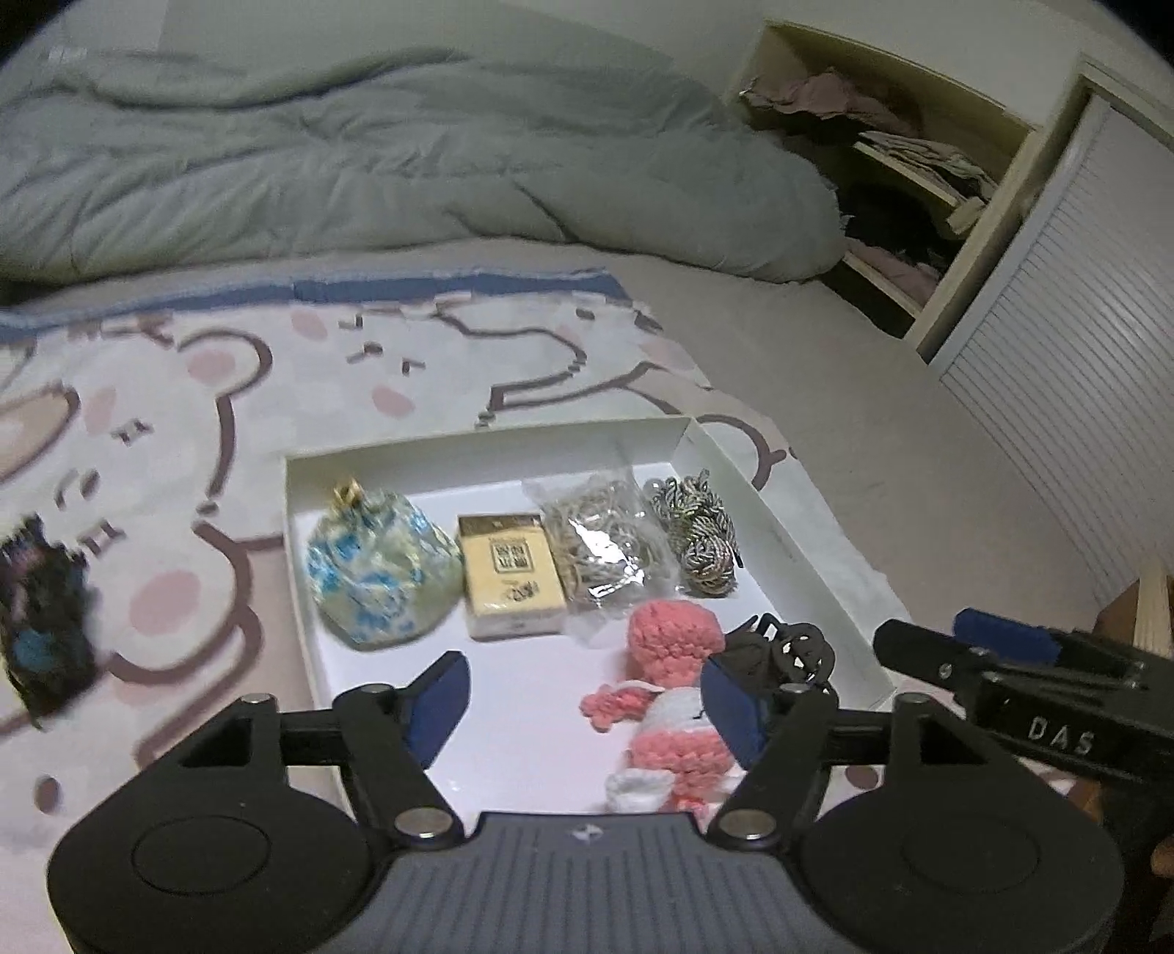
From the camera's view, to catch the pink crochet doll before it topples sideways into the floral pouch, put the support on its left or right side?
left

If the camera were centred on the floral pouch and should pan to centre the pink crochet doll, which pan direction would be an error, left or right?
left

